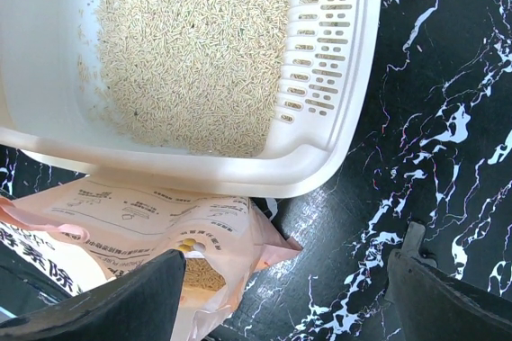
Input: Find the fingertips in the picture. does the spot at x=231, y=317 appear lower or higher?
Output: Lower.
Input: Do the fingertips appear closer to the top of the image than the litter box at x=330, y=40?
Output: No.
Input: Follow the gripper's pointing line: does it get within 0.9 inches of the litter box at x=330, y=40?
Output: No.
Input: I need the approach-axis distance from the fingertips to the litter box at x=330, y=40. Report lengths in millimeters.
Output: 214 millimeters.
